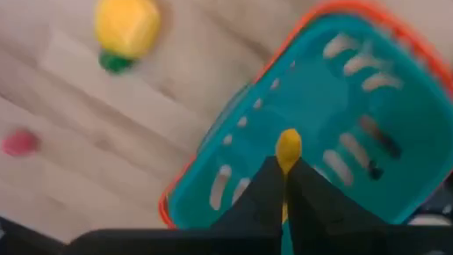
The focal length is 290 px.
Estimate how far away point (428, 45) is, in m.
0.28
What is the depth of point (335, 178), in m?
0.32
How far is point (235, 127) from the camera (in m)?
0.29
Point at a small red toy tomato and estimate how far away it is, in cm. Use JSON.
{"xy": [20, 142], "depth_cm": 28.6}
